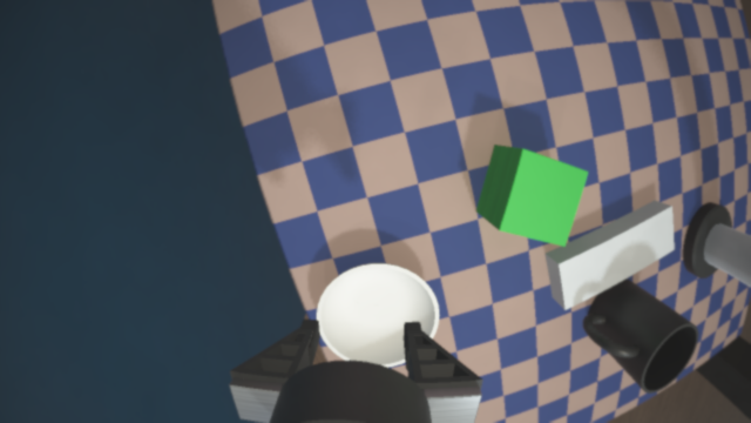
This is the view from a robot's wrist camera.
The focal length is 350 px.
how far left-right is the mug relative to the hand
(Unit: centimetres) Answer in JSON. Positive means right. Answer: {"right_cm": 23.1}
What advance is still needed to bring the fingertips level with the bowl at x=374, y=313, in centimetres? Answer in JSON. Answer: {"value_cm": 9.9}
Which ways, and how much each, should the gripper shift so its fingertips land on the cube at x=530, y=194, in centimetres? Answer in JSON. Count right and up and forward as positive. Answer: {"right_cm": 10.9, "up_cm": 6.4, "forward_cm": 5.4}
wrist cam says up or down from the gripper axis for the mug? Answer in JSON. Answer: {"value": "down"}
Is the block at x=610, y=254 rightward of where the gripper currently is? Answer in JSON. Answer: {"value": true}
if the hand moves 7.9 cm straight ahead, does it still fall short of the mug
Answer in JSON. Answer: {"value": false}
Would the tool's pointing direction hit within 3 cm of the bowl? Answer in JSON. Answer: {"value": false}
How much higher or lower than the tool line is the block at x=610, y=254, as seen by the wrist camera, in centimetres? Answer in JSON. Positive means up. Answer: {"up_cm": 0.6}
